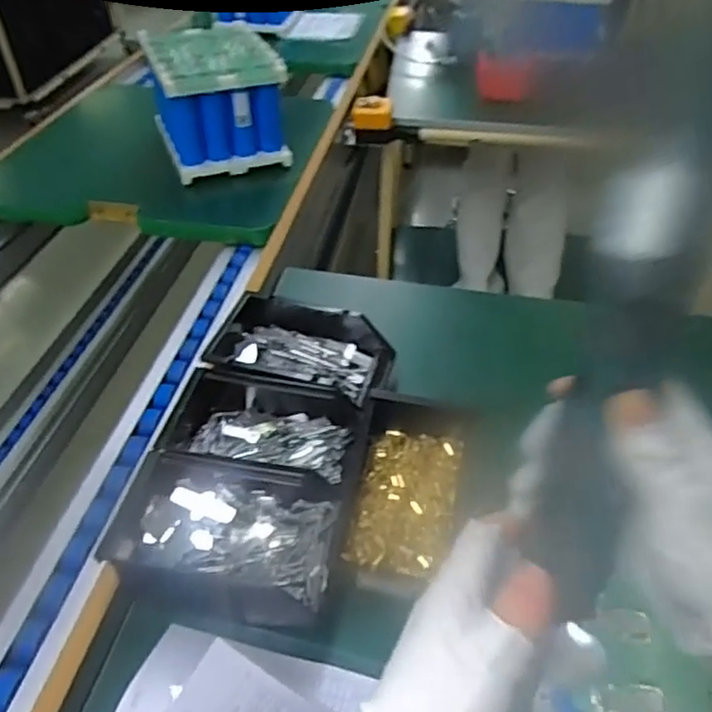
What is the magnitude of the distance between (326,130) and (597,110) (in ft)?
2.914

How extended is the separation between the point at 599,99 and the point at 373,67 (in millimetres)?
608

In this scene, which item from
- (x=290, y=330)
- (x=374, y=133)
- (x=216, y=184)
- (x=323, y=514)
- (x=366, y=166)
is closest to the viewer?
(x=323, y=514)

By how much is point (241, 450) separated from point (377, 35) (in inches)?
48.04

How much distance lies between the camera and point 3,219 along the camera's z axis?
0.929 m

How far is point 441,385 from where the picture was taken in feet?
2.742

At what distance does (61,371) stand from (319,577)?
0.881 metres

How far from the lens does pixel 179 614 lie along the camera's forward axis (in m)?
0.496

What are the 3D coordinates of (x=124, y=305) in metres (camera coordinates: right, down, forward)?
(-0.495, -0.108, 1.328)

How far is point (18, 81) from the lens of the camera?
7.868ft

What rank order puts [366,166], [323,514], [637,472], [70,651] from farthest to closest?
[366,166], [323,514], [70,651], [637,472]

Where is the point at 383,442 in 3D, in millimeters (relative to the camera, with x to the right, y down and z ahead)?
(27, 83, 595)

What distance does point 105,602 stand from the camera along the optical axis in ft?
1.570

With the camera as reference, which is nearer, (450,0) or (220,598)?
(220,598)

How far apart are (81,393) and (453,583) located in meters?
1.091

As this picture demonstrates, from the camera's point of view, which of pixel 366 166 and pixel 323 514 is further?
pixel 366 166

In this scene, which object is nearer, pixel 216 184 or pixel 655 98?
pixel 216 184

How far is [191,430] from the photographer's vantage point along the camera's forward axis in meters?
0.601

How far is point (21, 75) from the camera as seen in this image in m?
2.413

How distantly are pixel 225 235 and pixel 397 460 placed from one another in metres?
0.450

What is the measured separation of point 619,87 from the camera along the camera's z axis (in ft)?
5.248

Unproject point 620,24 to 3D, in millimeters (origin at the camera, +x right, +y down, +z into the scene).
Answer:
(646, -810, 1514)

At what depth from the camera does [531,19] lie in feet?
4.891
